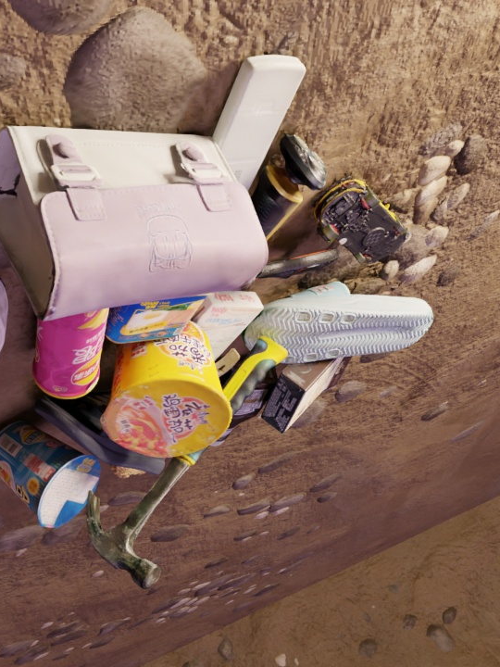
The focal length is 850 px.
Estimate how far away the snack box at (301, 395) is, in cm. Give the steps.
Edge pixels: (349, 357), (279, 432)
Actual span across the line of sight ≈ 13.8 cm
Span in pixels = sqrt((349 - 279)^2 + (432 - 357)^2) = 103 px
Distance from the camera = focal length * actual span / span in pixels = 850 * 13.8 / 103 = 113.9 cm
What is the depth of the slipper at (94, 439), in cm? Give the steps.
Edge pixels: (47, 396), (152, 474)
Actual span across the line of sight ≈ 16.1 cm
Span in pixels = sqrt((152 - 47)^2 + (474 - 396)^2) = 131 px
Distance from the camera = focal length * actual span / span in pixels = 850 * 16.1 / 131 = 104.5 cm
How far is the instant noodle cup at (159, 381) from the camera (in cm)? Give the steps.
Edge pixels: (102, 426), (222, 385)
Actual span across the line of sight ≈ 14.2 cm
Span in pixels = sqrt((222 - 102)^2 + (426 - 385)^2) = 127 px
Distance from the camera = focal length * actual span / span in pixels = 850 * 14.2 / 127 = 95.0 cm
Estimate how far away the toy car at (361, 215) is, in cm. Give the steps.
Edge pixels: (325, 190), (390, 255)
Actual span across the line of sight ≈ 10.3 cm
Span in pixels = sqrt((390 - 325)^2 + (255 - 190)^2) = 92 px
Distance from the camera = focal length * actual span / span in pixels = 850 * 10.3 / 92 = 95.2 cm
